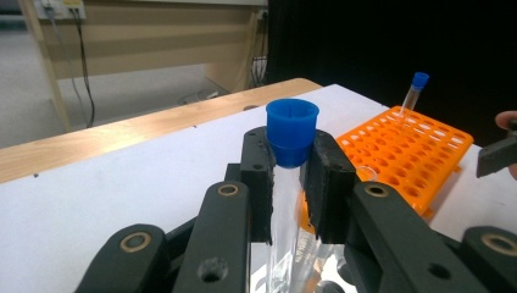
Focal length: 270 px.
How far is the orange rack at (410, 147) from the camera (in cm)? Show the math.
Actual size ≈ 12.0 cm
Opposite edges: (364, 124), (447, 176)
Apparent size = sqrt((447 - 364)^2 + (176 - 124)^2) = 98 px
Distance = focal length * actual size / apparent size = 270 * 12.0 / 98 = 33.1 cm
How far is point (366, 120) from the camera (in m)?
0.502
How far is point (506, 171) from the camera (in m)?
0.413
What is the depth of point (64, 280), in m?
0.202
